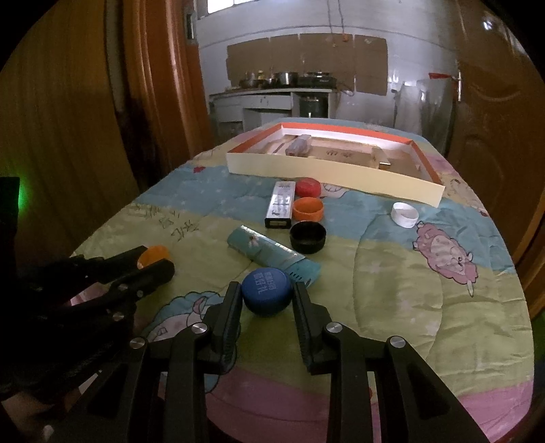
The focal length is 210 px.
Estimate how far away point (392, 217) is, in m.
0.190
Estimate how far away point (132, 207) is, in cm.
25.4
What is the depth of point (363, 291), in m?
0.133
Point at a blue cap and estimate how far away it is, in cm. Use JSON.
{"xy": [267, 286], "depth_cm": 11.5}
